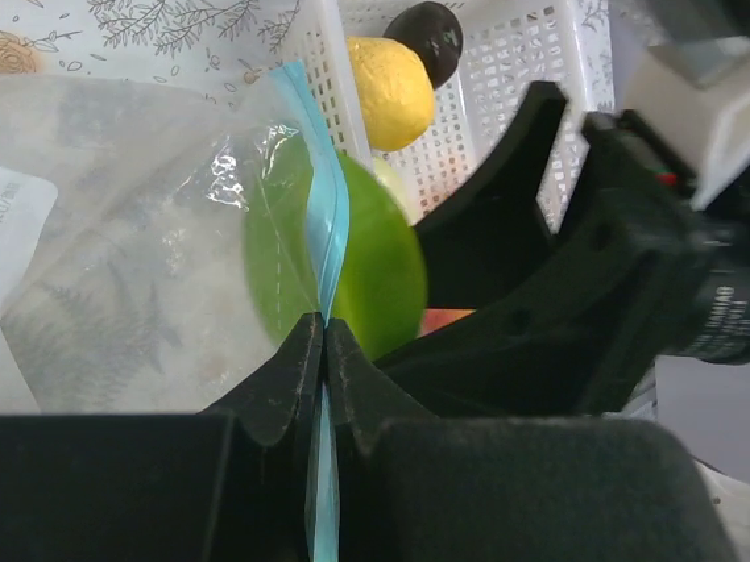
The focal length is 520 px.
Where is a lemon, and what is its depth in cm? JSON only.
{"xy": [396, 94], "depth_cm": 33.5}
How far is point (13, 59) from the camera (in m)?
0.275
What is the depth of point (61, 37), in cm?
28.9
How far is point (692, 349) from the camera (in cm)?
16.4
